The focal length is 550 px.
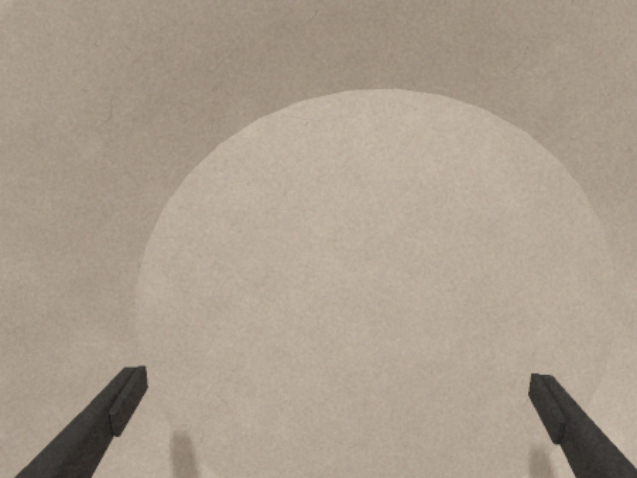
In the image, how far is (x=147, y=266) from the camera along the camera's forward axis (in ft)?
0.474

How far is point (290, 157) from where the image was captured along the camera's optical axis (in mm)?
134

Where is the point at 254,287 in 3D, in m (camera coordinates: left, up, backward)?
(0.017, -0.013, -0.145)

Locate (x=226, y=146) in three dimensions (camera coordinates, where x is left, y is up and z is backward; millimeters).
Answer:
(22, 23, -134)

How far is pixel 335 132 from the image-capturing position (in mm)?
132

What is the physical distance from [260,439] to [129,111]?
3.81 inches

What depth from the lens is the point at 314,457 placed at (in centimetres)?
16.2

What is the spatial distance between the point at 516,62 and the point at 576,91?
16 mm

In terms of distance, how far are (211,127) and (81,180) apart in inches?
1.28

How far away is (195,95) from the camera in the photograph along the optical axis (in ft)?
0.413

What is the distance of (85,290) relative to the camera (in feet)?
0.468

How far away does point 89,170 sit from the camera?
0.427 feet

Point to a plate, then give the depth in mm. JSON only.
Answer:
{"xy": [365, 221], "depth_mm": 139}

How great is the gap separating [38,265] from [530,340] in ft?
0.419

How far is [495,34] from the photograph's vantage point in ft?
0.388
